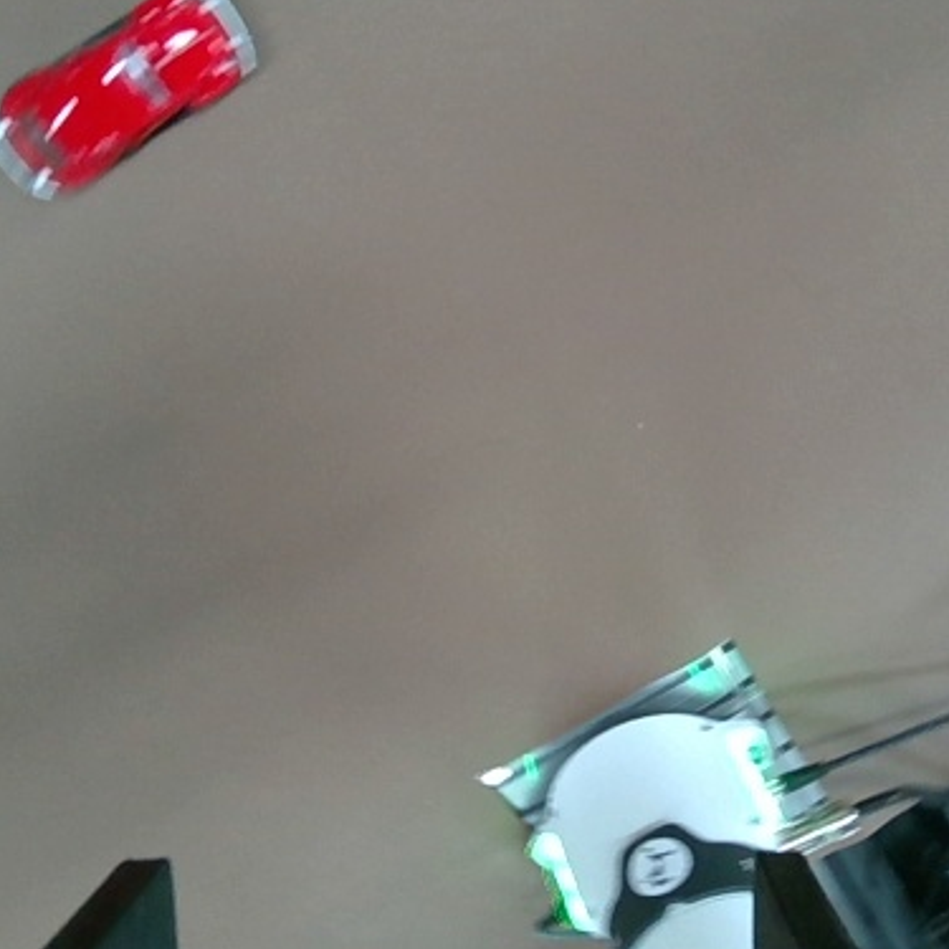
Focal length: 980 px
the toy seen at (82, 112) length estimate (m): 0.127
